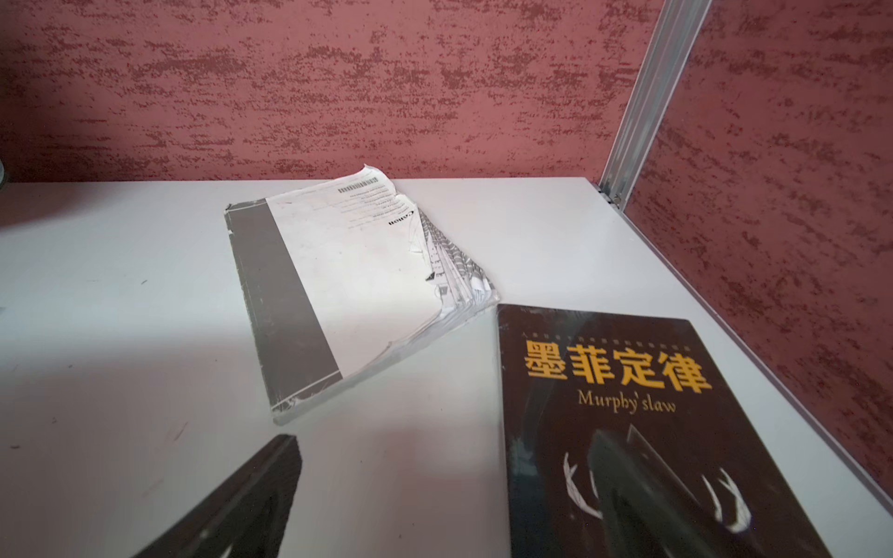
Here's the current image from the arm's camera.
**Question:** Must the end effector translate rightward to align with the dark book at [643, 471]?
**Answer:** Yes

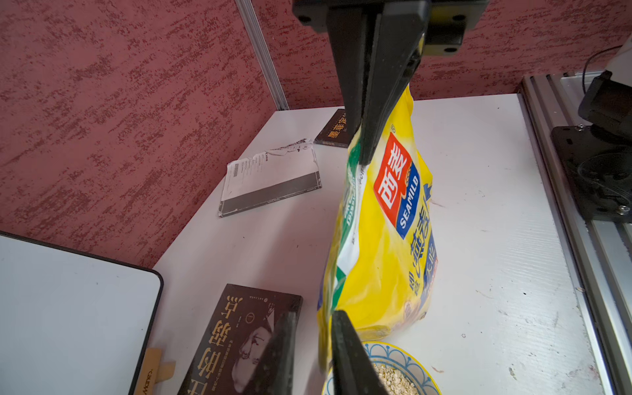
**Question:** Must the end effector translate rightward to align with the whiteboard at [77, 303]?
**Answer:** No

